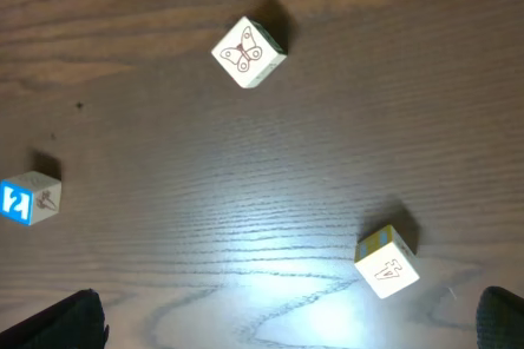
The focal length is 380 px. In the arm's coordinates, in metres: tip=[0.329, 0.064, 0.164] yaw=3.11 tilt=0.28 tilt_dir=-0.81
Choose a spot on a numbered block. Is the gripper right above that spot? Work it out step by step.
Numbered block: pixel (32, 190)
Where the gripper would land: (338, 170)
Gap right in the image ≈ -0.227 m
Gap up in the image ≈ -0.020 m
Image right, in the arm's axes = (cos(yaw), sin(yaw)) = (cos(3.11), sin(3.11)) = (-1.000, 0.032)
Image up, in the arm's axes = (-sin(yaw), cos(yaw)) = (-0.032, -1.000)
Move = gap right × image right + gap up × image up = -0.227 × (-1.000, 0.032) + (-0.020) × (-0.032, -1.000) = (0.228, 0.013) m
New position = tip + move = (0.329, 0.064) + (0.228, 0.013) = (0.557, 0.077) m
Length of the move = √(0.228² + 0.013²) = 0.228 m
Lined up (within 0.02 m)? 0.228 ≥ 0.02, so no
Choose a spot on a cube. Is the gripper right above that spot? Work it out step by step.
Cube: pixel (247, 53)
Where the gripper would land: (338, 170)
Gap right in the image ≈ -0.053 m
Gap up in the image ≈ 0.075 m
Image right, in the arm's axes = (cos(yaw), sin(yaw)) = (cos(3.11), sin(3.11)) = (-1.000, 0.032)
Image up, in the arm's axes = (-sin(yaw), cos(yaw)) = (-0.032, -1.000)
Move = gap right × image right + gap up × image up = -0.053 × (-1.000, 0.032) + 0.075 × (-0.032, -1.000) = (0.051, -0.077) m
New position = tip + move = (0.329, 0.064) + (0.051, -0.077) = (0.380, -0.013) m
Length of the move = √(0.051² + (-0.077)²) = 0.092 m
Lined up (within 0.02 m)? 0.092 ≥ 0.02, so no
